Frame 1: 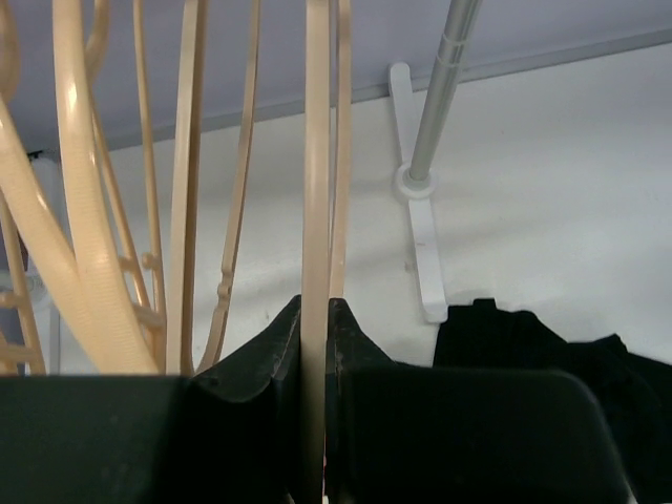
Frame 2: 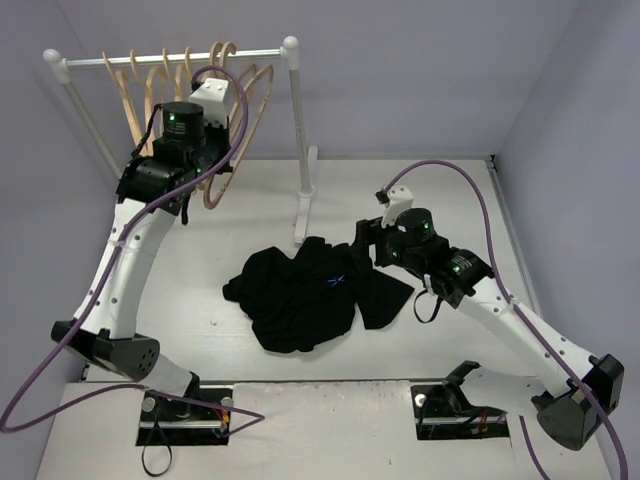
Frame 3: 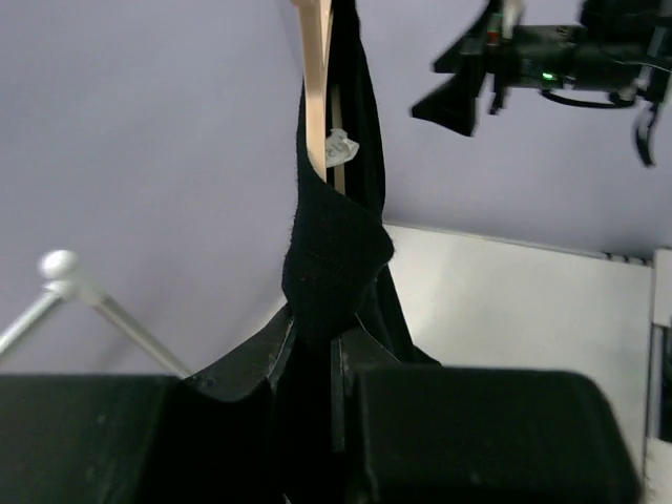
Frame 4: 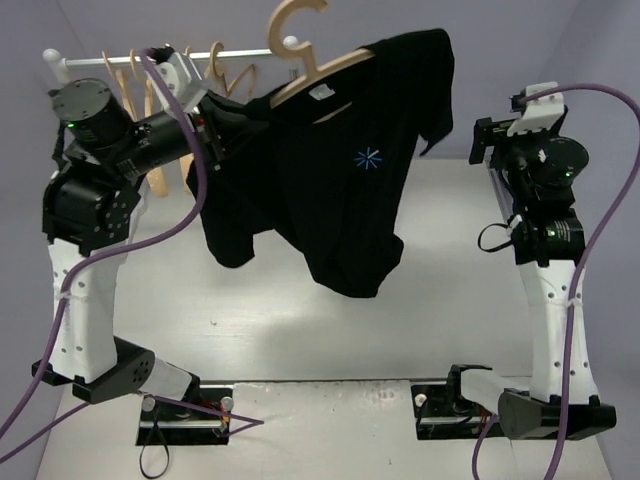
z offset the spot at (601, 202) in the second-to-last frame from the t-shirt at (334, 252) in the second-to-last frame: 26.1in
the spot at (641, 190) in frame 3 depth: 28.8in
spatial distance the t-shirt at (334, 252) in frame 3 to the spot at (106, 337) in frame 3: 26.0in
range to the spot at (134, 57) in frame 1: 19.3in
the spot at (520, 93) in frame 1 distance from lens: 23.6in
